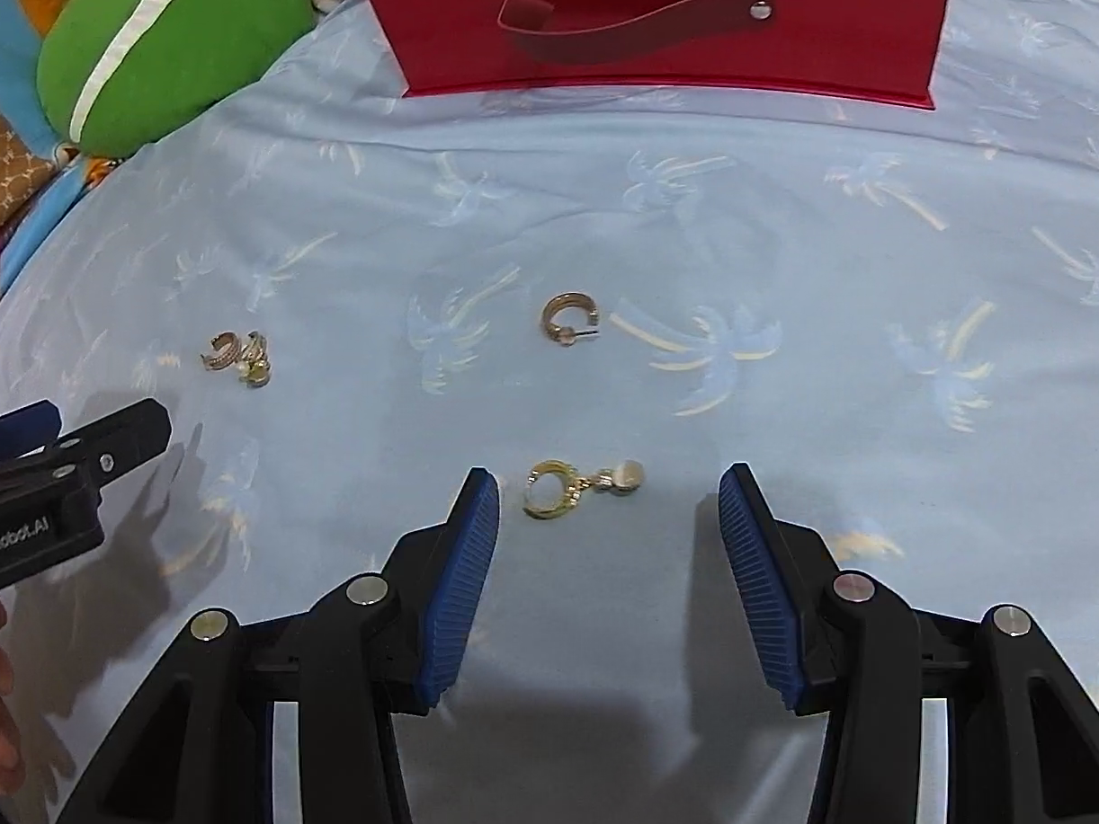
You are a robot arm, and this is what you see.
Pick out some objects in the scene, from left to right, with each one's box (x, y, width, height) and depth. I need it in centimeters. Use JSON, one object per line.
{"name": "gold earring", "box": [201, 332, 40, 39], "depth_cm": 19.1}
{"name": "gold earring", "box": [240, 357, 31, 31], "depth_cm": 17.5}
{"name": "gold earring", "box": [523, 460, 122, 59], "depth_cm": 13.6}

